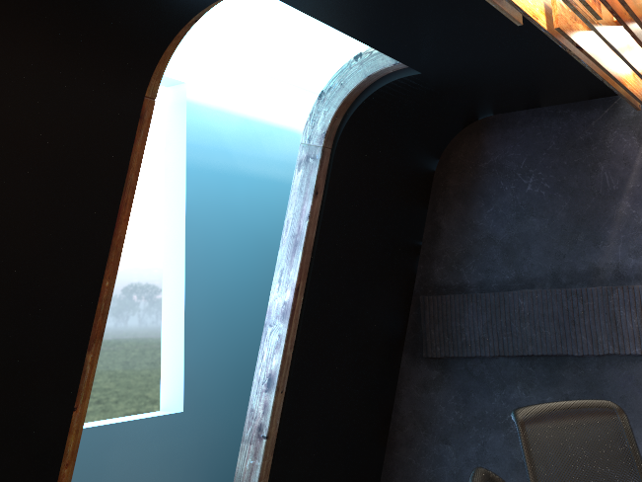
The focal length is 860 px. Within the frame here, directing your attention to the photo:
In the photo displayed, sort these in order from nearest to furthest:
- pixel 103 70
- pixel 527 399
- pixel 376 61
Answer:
1. pixel 103 70
2. pixel 376 61
3. pixel 527 399

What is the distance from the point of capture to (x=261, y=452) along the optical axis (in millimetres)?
5563

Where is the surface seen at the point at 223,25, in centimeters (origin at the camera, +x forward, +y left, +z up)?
(578, 67, 146)

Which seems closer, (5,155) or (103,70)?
(5,155)

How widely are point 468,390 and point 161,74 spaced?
3638 mm

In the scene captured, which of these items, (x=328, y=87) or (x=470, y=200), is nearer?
(x=328, y=87)

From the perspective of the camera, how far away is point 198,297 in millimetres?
6197

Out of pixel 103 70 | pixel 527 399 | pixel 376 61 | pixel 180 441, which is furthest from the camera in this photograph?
pixel 527 399

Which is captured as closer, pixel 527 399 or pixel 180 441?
pixel 180 441

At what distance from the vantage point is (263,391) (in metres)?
5.58

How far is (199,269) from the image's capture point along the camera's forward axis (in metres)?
6.22

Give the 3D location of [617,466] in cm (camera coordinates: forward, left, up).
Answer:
(373, -121, -90)

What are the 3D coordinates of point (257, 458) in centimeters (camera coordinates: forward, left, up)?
(558, 38, -128)

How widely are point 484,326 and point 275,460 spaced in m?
1.87

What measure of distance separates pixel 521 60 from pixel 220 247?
2.62m

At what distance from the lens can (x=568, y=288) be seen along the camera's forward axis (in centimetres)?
626

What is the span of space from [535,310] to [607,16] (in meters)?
2.57

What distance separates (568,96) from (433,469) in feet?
9.50

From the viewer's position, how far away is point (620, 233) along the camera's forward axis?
240 inches

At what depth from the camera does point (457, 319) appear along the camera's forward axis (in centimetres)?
668

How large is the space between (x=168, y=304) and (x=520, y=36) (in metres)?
3.05

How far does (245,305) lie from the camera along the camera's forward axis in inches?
262

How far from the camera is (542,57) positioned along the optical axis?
499 cm
